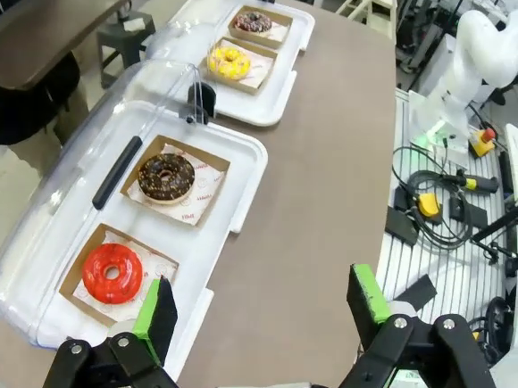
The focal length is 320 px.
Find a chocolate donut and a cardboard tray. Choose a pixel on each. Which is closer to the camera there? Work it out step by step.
Chocolate donut: at (165, 177), depth ≈ 52.3 cm
Cardboard tray: at (279, 18), depth ≈ 79.1 cm
Comparison: 52.3 < 79.1
Answer: chocolate donut
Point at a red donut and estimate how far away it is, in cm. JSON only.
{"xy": [118, 290], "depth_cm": 42.0}
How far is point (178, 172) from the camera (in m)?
0.53
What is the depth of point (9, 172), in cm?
149.1
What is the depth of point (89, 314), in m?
0.40
